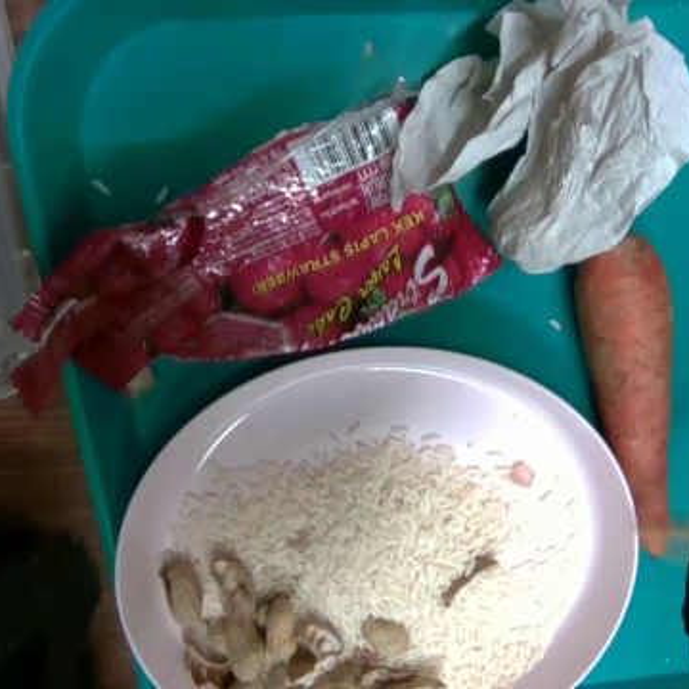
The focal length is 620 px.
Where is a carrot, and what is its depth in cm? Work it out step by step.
Location: (622, 278)
Edge pixels: (598, 403), (671, 390)
Apparent size = sqrt((671 - 598)^2 + (403 - 390)^2) = 74 px
True size: about 2.4 cm
Depth = focal length * true size / apparent size = 620 * 2.4 / 74 = 20.1 cm
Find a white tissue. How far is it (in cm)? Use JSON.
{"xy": [588, 87], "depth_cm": 13.8}
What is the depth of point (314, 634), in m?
0.232
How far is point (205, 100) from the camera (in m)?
0.182
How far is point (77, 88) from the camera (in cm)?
17.6
